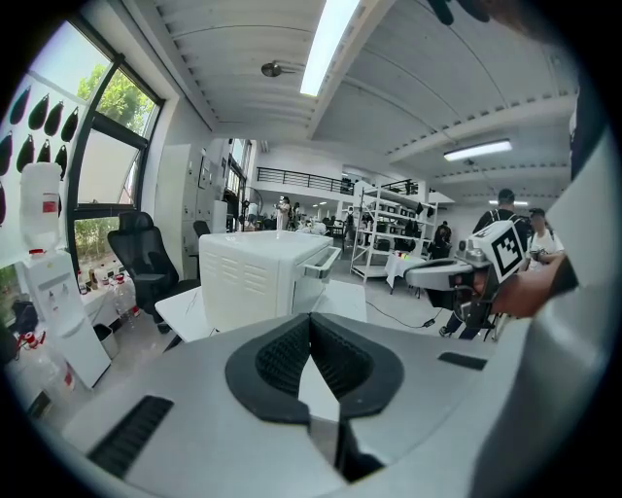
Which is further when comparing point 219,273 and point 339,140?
point 339,140

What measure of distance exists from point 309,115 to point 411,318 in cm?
353.7

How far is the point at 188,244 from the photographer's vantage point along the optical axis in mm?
1499

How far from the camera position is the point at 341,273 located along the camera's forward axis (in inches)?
125.14

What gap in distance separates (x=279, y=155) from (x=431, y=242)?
18.631 ft

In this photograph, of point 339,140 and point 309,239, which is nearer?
point 309,239

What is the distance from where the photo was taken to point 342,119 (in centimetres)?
200.9

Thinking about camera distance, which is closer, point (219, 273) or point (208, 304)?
point (219, 273)

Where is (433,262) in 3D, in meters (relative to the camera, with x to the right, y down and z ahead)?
(0.220, 0.030, 0.213)

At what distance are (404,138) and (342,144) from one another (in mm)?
1276

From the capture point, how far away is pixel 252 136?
2.355m

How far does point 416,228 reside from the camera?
2.850m

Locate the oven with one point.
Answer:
[258, 277]

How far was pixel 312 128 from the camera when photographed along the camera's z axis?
2.224 metres

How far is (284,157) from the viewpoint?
4.969 metres

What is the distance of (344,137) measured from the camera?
2552 millimetres

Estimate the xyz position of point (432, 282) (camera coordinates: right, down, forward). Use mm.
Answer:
(182, 55, 175)

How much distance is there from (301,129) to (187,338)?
328.7 centimetres
